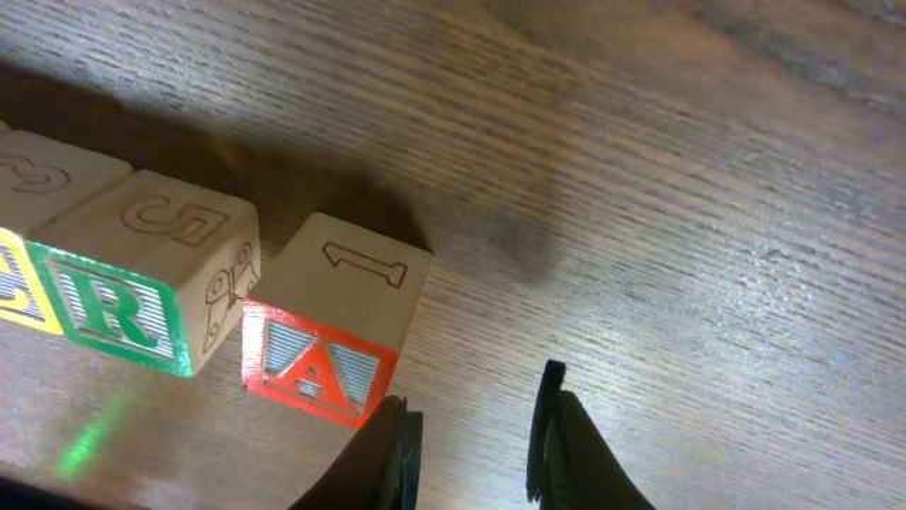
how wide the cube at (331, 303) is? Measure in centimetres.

Approximately 2.9 centimetres.

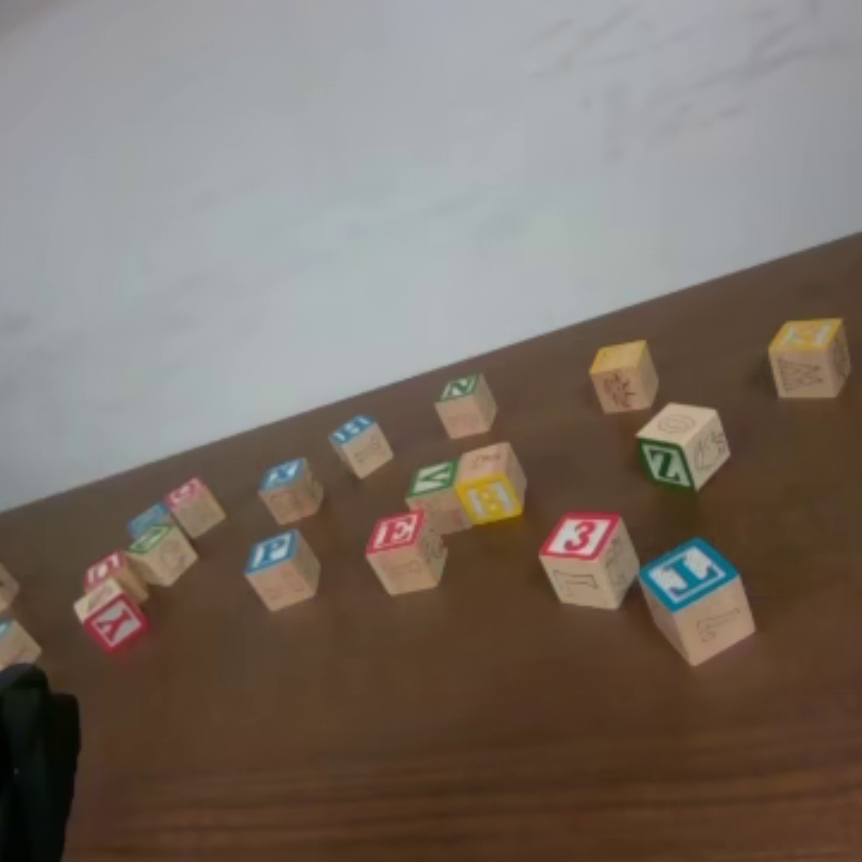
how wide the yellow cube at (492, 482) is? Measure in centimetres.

Approximately 3.8 centimetres.

